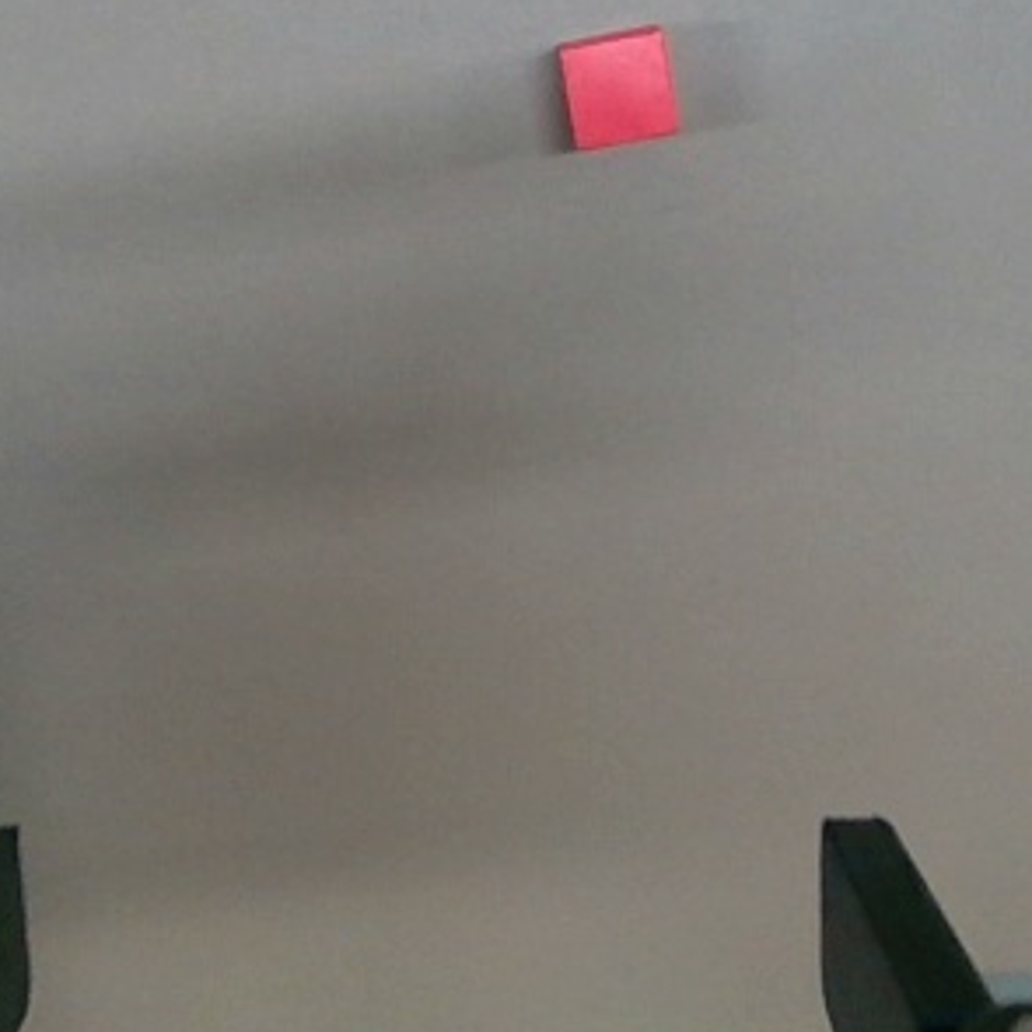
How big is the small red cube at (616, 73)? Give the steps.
Real size: about 3.6 cm
Edges: (610, 36), (629, 143)
Size in pixels = sqrt((629 - 610)^2 + (143 - 36)^2) = 109 px
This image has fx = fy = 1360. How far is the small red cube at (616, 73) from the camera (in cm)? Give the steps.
Depth = focal length * real size / size in pixels = 1360 * 3.6 / 109 = 44.9 cm
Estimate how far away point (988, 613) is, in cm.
53.4
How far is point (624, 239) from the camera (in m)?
0.498
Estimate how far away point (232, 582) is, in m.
0.541
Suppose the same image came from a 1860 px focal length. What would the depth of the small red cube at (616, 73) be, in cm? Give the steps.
Depth = focal length * real size / size in pixels = 1860 * 3.6 / 109 = 61.4 cm
